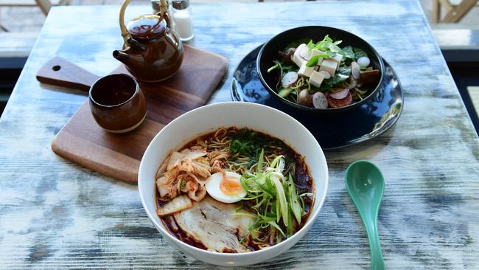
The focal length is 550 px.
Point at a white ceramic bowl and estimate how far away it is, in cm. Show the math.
Location: (231, 119)
Opposite edges: (139, 171), (325, 159)
Apparent span = sqrt((325 - 139)**2 + (171 - 159)**2) = 186 px
Physical span ~ 22.3 cm
Distance from the camera = focal length * physical span / apparent span = 550 * 22.3 / 186 = 65.9 cm
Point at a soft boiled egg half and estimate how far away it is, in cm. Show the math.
Location: (225, 187)
Opposite edges: (206, 181), (245, 193)
Apparent span = sqrt((245 - 206)**2 + (193 - 181)**2) = 41 px
Physical span ~ 4.7 cm
Distance from the camera = focal length * physical span / apparent span = 550 * 4.7 / 41 = 63.0 cm
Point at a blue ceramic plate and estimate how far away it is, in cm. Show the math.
Location: (334, 122)
Opposite edges: (231, 88), (396, 121)
Apparent span = sqrt((396 - 231)**2 + (121 - 88)**2) = 168 px
Physical span ~ 22.1 cm
Distance from the camera = focal length * physical span / apparent span = 550 * 22.1 / 168 = 72.4 cm
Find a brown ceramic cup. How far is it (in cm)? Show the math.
Location: (117, 103)
Opposite edges: (101, 77), (133, 128)
Apparent span = sqrt((133 - 101)**2 + (128 - 77)**2) = 60 px
Physical span ~ 7.8 cm
Distance from the camera = focal length * physical span / apparent span = 550 * 7.8 / 60 = 71.5 cm
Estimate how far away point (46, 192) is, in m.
0.677
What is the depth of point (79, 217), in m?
0.651
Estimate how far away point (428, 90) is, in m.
0.776
